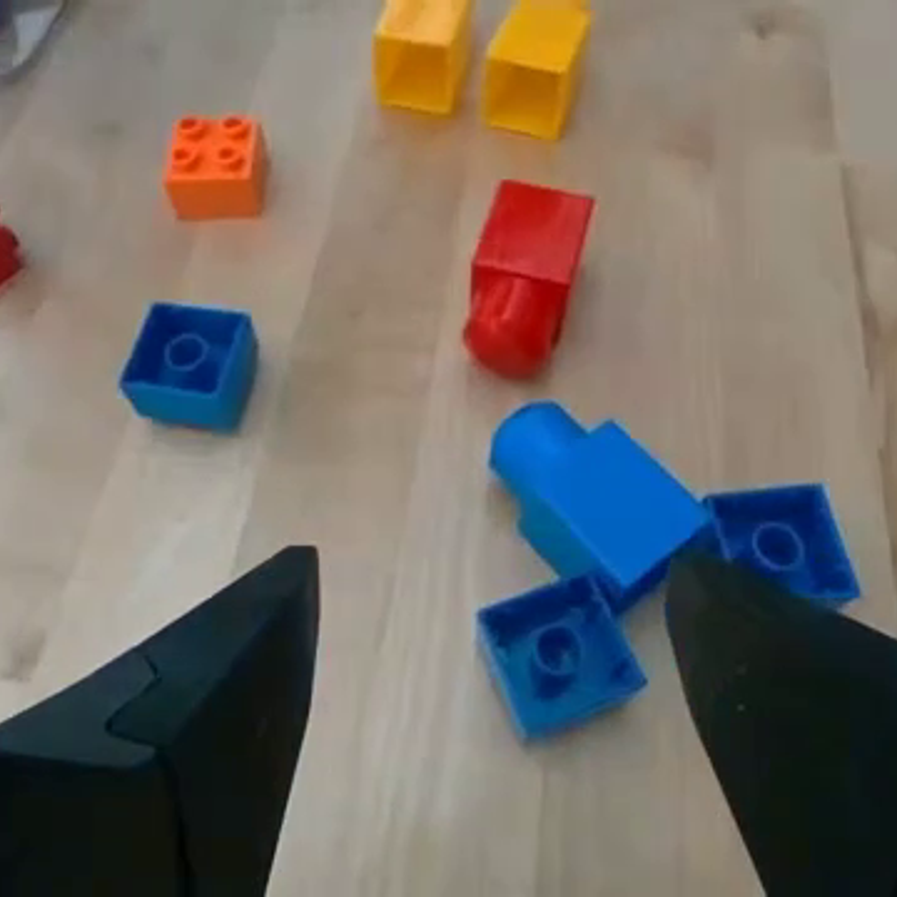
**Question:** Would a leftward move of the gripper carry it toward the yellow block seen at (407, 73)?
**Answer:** yes

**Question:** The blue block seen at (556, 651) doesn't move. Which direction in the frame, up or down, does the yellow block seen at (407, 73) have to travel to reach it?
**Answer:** down

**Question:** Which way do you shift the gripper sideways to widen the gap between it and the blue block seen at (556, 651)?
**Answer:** left

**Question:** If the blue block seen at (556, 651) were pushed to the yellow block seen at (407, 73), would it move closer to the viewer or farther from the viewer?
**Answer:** farther

